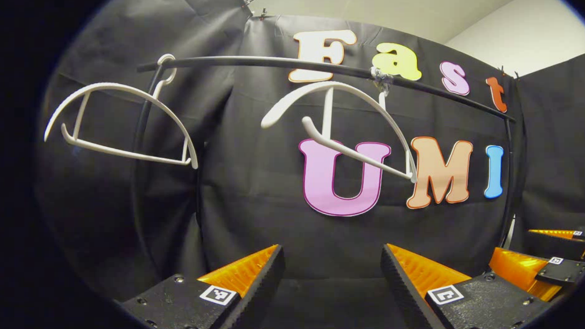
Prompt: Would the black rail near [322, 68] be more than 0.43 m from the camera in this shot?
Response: no

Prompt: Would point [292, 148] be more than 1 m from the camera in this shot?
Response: no

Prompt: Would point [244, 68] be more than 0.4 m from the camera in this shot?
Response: yes

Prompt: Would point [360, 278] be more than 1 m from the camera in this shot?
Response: no

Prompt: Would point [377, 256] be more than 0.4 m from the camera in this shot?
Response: yes

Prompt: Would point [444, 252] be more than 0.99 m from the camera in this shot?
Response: no

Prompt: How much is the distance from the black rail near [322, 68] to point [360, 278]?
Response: Straight line: 0.717 m.

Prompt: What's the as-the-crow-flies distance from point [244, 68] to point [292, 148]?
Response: I'd say 0.395 m.

